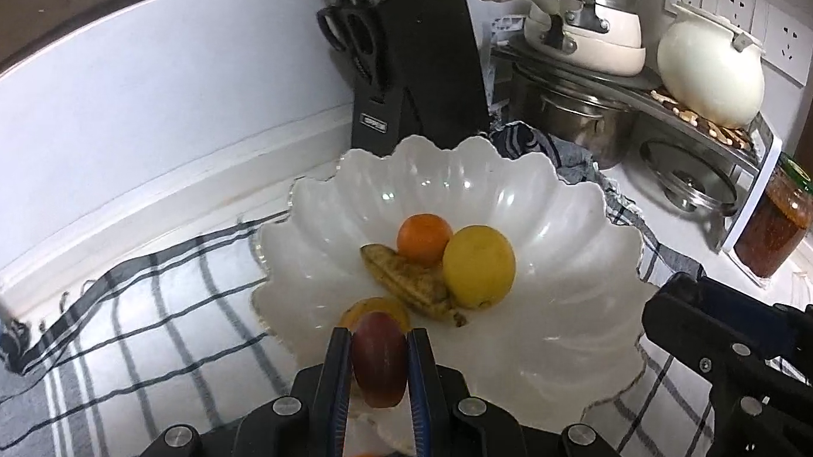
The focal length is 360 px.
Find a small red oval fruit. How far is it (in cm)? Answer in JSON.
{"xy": [377, 342], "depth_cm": 11.1}
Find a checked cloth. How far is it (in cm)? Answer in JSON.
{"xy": [166, 342], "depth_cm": 26.0}
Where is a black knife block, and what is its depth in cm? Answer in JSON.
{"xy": [433, 96], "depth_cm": 34.1}
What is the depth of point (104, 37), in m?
0.22
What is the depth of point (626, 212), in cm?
33.4
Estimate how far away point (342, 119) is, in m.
0.43
